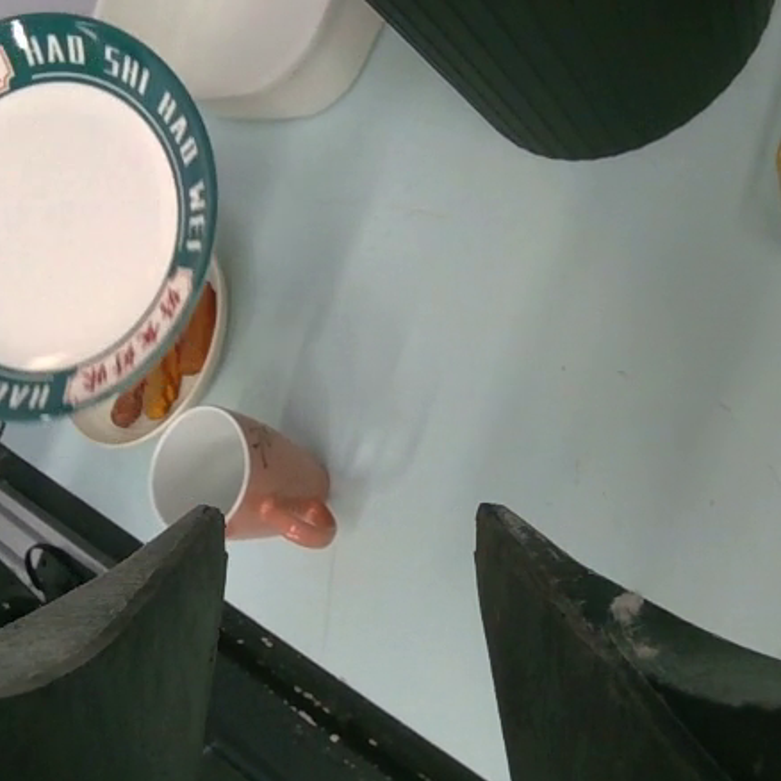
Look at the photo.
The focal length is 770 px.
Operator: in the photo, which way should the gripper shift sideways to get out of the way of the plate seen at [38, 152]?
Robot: Right.
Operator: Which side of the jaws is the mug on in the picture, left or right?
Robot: Left.
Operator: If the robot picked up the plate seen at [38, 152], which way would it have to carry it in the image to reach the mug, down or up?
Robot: Down.
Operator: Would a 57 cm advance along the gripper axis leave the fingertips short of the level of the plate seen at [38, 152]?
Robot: No.
